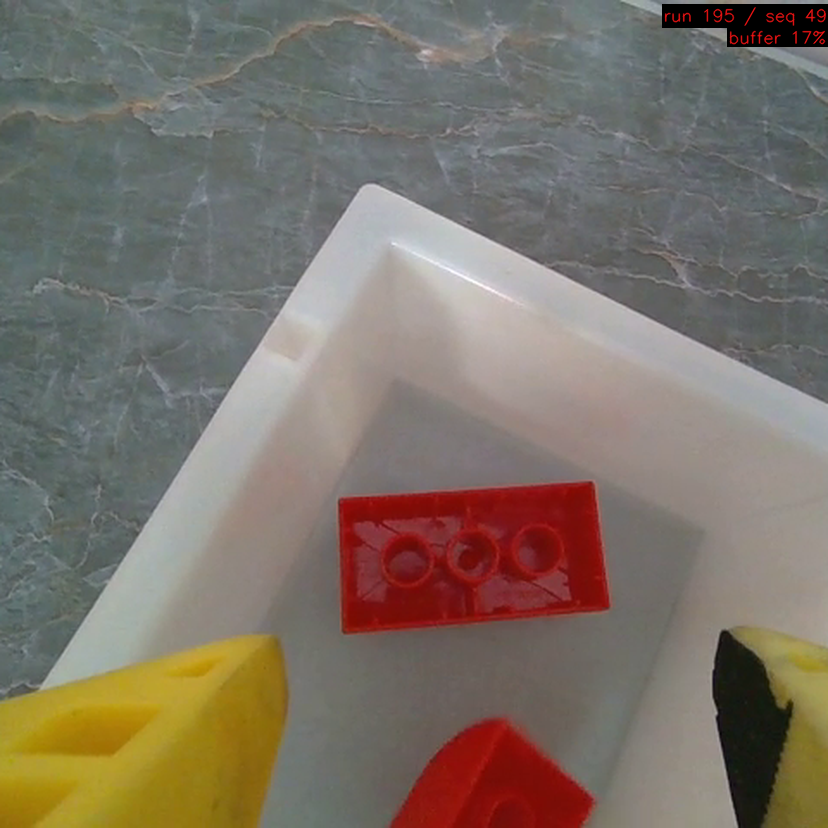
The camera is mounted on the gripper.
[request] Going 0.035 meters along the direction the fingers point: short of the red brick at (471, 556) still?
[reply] Yes.
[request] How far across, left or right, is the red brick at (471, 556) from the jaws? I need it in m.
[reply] Left 0.005 meters.
